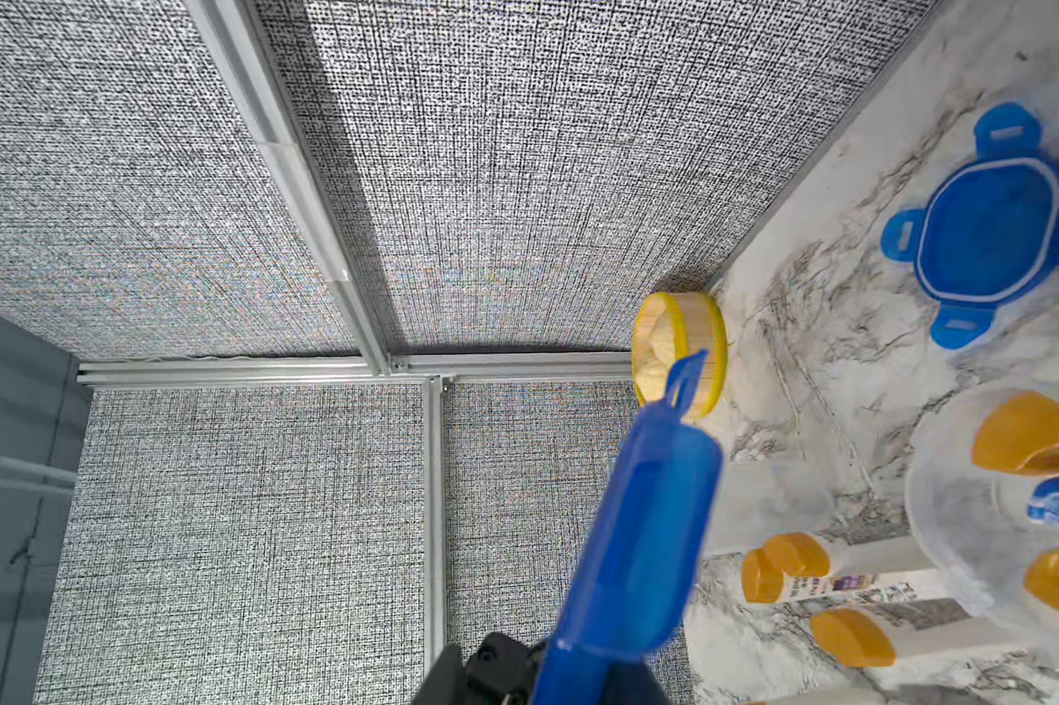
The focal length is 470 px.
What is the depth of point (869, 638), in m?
0.254
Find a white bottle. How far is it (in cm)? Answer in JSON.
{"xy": [876, 634], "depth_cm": 25.5}
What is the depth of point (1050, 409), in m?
0.159
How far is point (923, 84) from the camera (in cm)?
32.7
